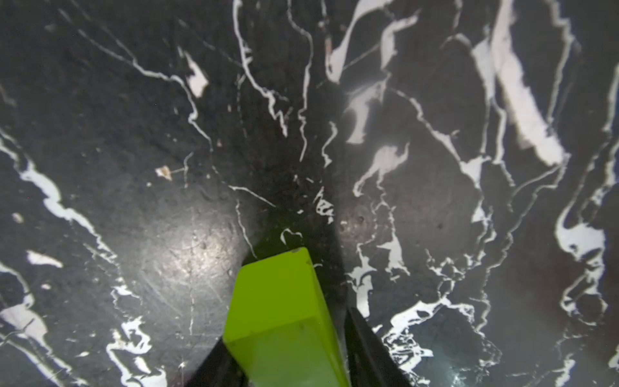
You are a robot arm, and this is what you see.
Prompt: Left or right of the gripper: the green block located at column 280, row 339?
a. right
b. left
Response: b

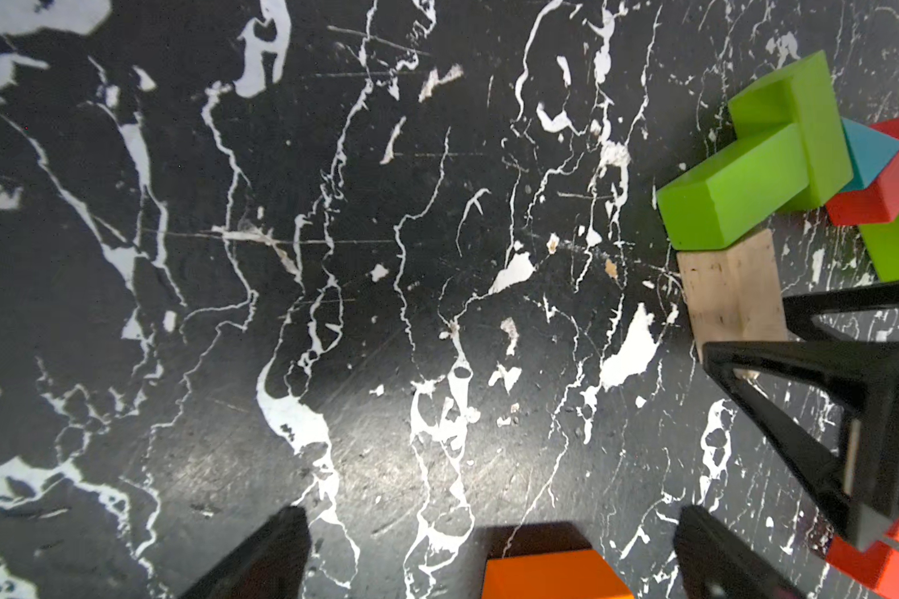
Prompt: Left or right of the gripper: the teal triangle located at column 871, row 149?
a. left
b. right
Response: b

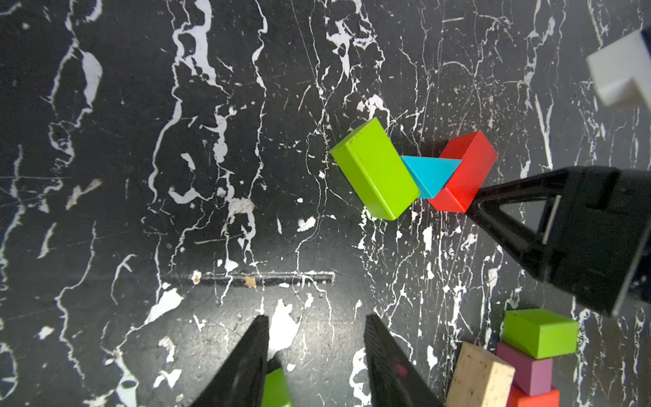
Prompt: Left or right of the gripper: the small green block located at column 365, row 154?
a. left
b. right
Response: b

